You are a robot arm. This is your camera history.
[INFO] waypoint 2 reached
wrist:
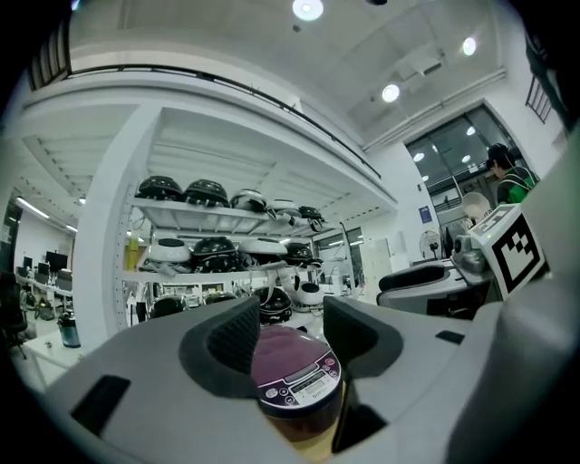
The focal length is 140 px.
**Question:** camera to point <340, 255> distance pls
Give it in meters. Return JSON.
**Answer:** {"result_m": 5.15}

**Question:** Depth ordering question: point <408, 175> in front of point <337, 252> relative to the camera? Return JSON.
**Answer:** {"result": true}

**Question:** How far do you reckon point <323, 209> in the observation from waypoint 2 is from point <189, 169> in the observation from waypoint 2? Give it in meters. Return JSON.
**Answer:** {"result_m": 3.09}

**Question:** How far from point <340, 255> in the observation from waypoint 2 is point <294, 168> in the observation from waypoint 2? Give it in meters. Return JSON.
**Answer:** {"result_m": 4.14}

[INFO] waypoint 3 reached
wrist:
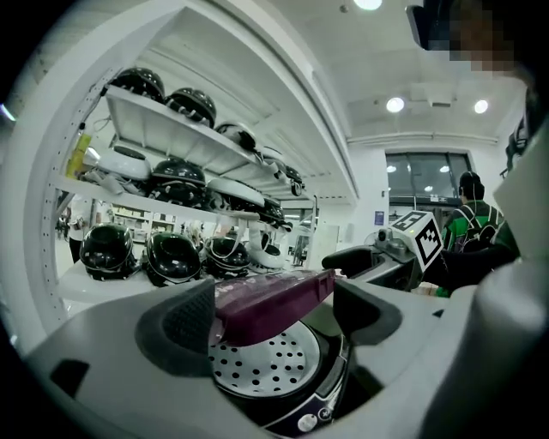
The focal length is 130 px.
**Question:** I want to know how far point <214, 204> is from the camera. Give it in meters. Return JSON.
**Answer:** {"result_m": 0.72}

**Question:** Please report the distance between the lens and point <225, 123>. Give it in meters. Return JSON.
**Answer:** {"result_m": 0.69}

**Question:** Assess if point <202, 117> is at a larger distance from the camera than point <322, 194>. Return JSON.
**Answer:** {"result": false}

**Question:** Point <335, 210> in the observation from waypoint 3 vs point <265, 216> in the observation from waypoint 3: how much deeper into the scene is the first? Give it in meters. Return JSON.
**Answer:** {"result_m": 3.49}

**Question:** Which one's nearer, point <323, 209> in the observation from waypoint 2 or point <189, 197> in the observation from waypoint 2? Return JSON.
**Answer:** {"result": "point <189, 197> in the observation from waypoint 2"}

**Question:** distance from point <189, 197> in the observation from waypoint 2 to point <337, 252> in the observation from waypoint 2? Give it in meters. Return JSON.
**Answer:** {"result_m": 5.23}

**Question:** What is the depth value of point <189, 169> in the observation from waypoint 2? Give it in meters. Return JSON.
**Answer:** {"result_m": 1.60}

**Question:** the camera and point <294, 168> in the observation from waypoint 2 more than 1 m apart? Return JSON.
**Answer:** {"result": true}

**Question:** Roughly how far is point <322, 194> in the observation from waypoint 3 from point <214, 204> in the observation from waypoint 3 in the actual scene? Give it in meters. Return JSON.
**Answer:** {"result_m": 4.27}

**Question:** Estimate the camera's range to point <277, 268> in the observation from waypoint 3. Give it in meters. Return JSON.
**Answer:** {"result_m": 1.06}

